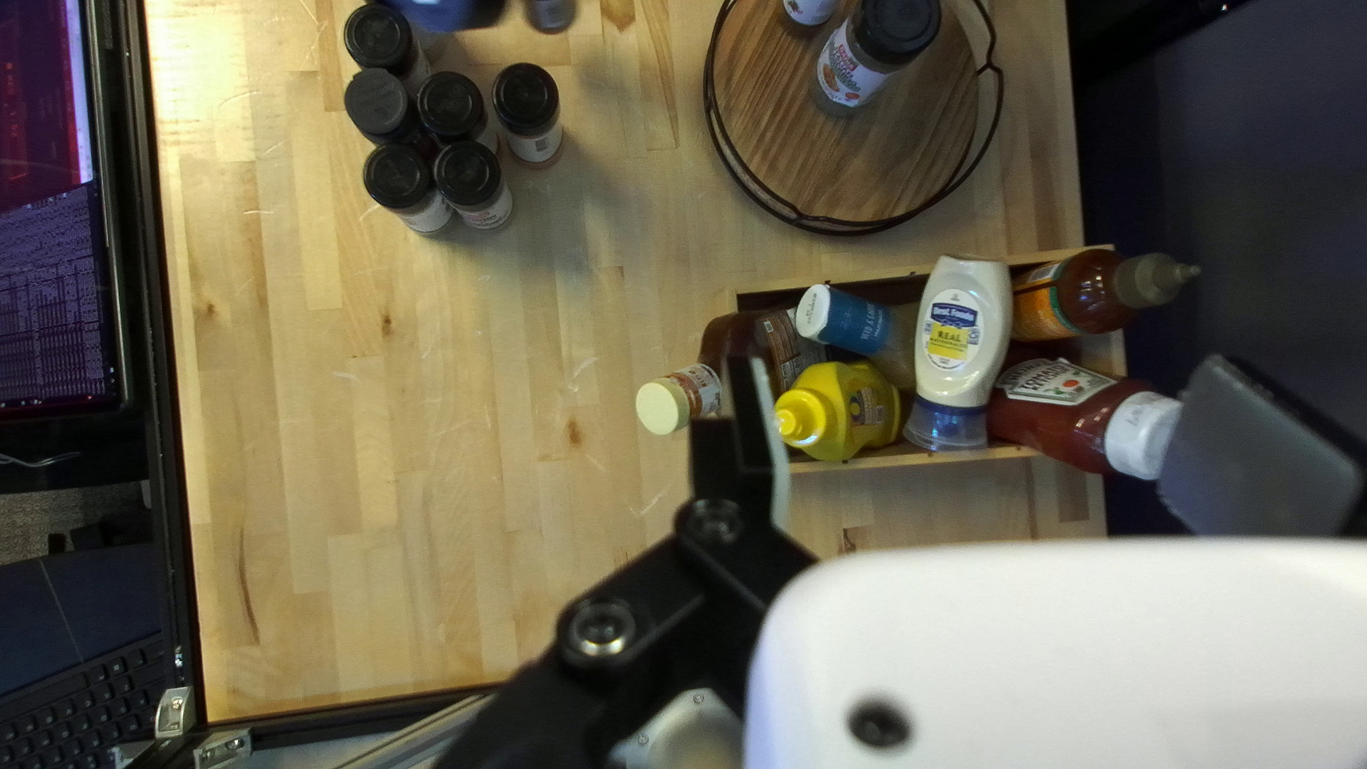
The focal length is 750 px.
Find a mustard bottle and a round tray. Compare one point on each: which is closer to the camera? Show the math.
Mustard bottle: at (837, 415), depth ≈ 52.3 cm
Round tray: at (842, 174), depth ≈ 61.6 cm
Depths: 52.3 < 61.6
Closer to the camera: mustard bottle
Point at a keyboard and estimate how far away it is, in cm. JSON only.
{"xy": [82, 711], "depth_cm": 74.6}
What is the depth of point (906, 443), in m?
0.58
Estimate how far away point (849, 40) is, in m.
0.52
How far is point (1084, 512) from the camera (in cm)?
66.3
